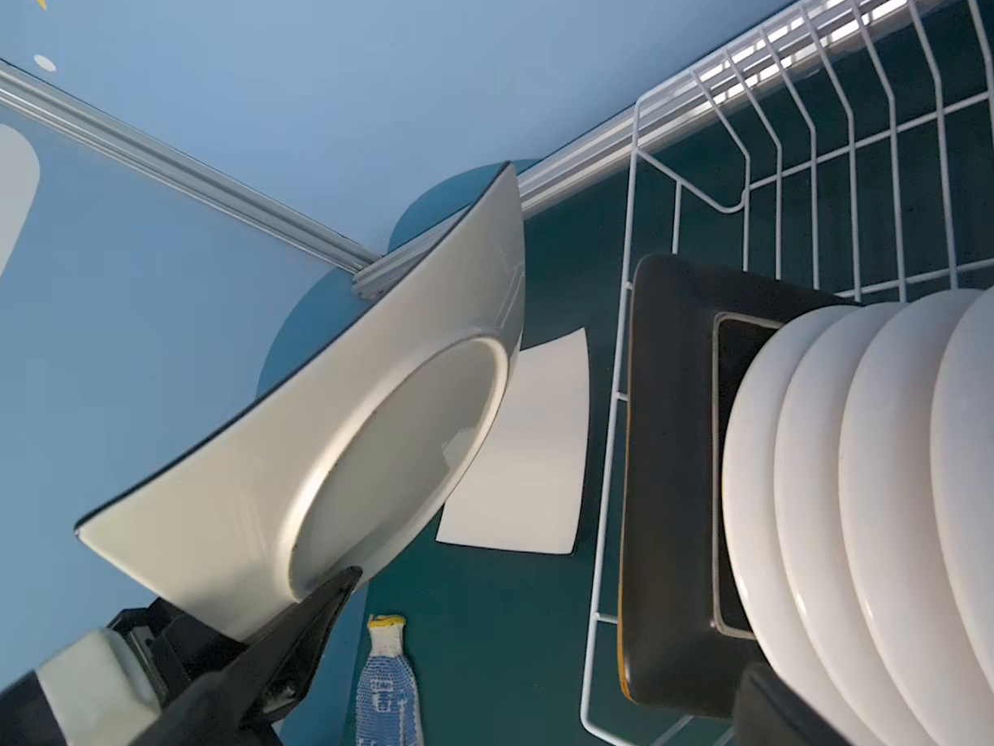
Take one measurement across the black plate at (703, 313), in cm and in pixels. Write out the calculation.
Actual size ≈ 19.9 cm
Edge pixels: (644, 703), (743, 272)
Apparent size = √((743 − 644)² + (703 − 272)²) = 442 px
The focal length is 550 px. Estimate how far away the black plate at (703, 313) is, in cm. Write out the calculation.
Depth = focal length × actual size ÷ apparent size = 550 × 19.9 ÷ 442 = 24.8 cm
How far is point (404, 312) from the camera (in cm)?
21.5
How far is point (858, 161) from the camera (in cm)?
40.5
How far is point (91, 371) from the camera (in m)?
0.662
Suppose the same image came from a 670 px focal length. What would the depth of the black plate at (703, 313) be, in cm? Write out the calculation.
Depth = focal length × actual size ÷ apparent size = 670 × 19.9 ÷ 442 = 30.2 cm
